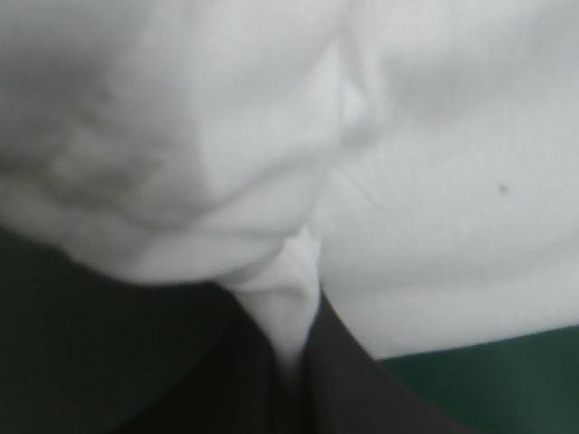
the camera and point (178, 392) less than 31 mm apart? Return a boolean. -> False
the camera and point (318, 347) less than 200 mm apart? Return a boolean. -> True
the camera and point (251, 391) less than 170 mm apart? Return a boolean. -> True
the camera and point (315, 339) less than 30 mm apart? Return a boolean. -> False
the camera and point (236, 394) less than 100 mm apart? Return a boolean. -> True
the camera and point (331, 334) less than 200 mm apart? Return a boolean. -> True
